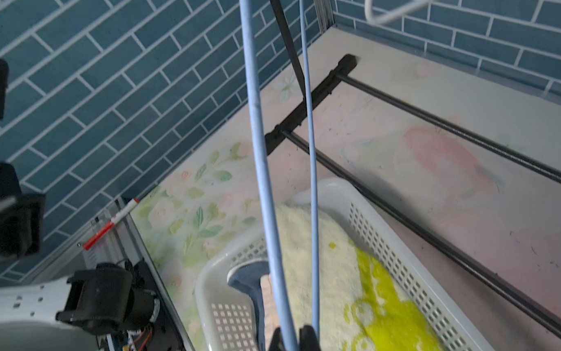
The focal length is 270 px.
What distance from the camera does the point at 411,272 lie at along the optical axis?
0.317 m

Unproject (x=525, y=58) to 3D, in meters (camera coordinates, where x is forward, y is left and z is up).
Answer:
(0.492, -0.449, 0.199)

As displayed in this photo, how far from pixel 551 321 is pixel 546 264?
0.232ft

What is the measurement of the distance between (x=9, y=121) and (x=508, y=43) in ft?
3.015

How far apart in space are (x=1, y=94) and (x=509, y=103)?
68.7 cm

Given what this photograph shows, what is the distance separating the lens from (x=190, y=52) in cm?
65.0

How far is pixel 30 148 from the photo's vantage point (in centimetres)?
54.5

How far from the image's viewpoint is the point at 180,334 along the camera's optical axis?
47.5cm

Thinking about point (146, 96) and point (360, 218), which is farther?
point (146, 96)

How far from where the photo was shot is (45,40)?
48.7 cm

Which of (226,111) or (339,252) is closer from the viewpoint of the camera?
(339,252)

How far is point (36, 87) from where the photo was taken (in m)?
0.509

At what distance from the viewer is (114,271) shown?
1.368 feet

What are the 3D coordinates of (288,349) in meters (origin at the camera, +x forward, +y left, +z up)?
(0.079, -0.003, -0.047)

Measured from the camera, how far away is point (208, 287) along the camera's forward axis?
394 millimetres

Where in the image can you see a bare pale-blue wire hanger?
(257, 118)

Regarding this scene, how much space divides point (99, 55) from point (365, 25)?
0.629 meters

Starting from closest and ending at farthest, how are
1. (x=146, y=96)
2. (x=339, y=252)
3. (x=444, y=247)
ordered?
1. (x=339, y=252)
2. (x=444, y=247)
3. (x=146, y=96)
